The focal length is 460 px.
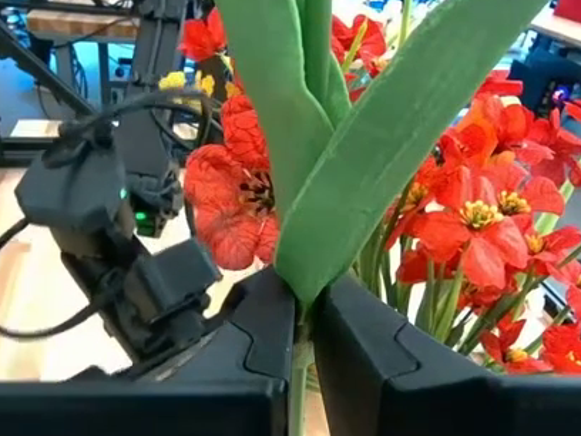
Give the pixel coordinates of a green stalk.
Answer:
(304,170)

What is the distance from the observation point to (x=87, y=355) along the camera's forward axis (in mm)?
445

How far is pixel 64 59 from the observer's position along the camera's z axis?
160.4 centimetres

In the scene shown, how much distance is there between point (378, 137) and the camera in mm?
87

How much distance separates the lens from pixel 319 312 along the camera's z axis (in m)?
0.09

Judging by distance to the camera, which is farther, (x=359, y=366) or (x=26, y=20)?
(x=26, y=20)

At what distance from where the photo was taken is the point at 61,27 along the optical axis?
152.2 centimetres

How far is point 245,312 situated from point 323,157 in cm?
3.3

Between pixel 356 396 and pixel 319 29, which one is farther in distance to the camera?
pixel 319 29

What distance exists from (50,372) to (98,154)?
248mm

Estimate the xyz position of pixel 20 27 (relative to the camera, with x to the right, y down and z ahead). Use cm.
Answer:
(-94.4, -66.5, 154.8)

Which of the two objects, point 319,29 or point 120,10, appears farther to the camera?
point 120,10

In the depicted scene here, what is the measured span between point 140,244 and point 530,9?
294 mm

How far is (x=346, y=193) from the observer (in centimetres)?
9.0

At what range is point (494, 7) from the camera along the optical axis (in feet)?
0.26

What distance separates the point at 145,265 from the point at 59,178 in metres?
0.08

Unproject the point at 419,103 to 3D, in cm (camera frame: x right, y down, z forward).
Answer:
(2.3, -2.1, 8.5)

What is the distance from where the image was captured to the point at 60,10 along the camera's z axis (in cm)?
157.5
